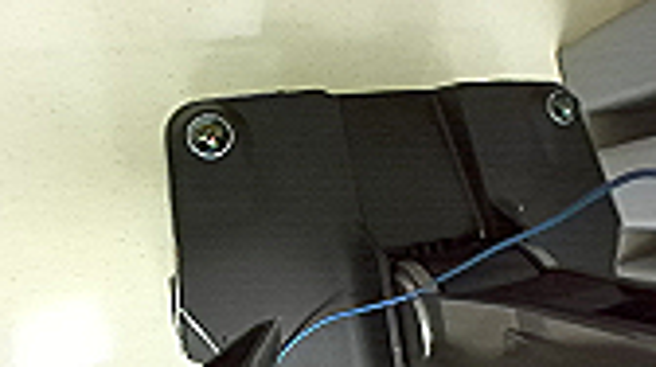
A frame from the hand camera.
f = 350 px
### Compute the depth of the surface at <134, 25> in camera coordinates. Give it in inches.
The surface at <134, 25> appears at a camera distance of 27.7 inches.

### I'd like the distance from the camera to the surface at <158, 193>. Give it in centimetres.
In this image, the depth of the surface at <158, 193> is roughly 67.1 centimetres.

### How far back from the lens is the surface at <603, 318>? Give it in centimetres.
Looking through the camera, the surface at <603, 318> is about 22.7 centimetres away.

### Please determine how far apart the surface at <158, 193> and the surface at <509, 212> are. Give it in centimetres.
The segment joining the surface at <158, 193> and the surface at <509, 212> has a length of 60.3 centimetres.

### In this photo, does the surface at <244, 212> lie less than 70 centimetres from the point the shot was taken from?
Yes.

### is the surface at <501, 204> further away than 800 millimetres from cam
No.

